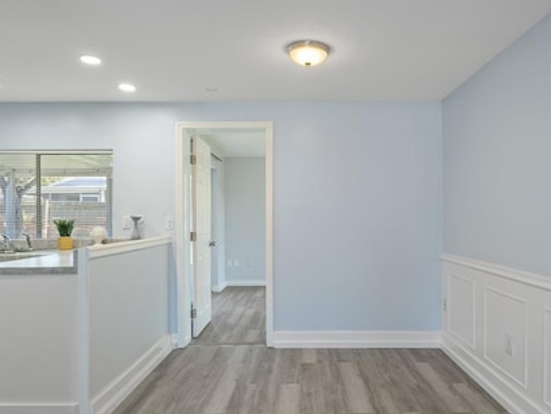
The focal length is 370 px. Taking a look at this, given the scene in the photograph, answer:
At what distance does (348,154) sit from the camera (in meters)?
3.50

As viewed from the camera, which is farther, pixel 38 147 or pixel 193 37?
pixel 38 147

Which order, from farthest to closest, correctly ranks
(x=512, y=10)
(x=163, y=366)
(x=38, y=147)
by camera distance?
(x=38, y=147) → (x=163, y=366) → (x=512, y=10)

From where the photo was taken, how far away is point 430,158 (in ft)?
11.2

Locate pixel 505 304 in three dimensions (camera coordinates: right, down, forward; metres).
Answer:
(1.50, 0.63, 2.23)

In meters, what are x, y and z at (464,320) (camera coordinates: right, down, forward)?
(1.56, 0.93, 2.86)

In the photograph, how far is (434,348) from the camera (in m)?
3.26

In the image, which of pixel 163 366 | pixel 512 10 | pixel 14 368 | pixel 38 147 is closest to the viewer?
pixel 512 10

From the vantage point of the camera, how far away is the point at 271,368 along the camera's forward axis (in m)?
3.00

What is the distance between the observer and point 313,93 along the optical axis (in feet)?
10.9

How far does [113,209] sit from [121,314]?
4.47 ft

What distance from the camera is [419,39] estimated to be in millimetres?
2229

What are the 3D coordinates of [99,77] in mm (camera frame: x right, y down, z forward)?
(-1328, -985, 3098)

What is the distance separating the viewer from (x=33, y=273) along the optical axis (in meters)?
2.24

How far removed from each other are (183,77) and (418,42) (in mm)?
1749

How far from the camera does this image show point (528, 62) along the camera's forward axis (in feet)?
6.72

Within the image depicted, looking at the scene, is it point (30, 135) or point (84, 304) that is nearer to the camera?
point (84, 304)

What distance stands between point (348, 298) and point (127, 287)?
1.88 metres

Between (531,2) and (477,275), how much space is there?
1.79 metres

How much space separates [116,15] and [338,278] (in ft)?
8.49

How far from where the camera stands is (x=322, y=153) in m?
3.52

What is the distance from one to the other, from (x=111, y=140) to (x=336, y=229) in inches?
90.5

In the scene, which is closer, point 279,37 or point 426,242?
point 279,37
